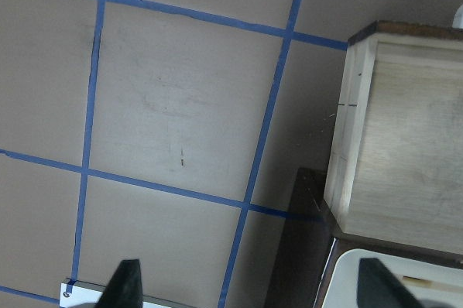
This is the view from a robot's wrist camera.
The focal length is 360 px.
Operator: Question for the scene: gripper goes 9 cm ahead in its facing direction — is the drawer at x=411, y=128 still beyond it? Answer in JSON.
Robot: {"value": true}
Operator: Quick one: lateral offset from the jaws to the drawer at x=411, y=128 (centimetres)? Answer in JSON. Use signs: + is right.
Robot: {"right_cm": 16.8}
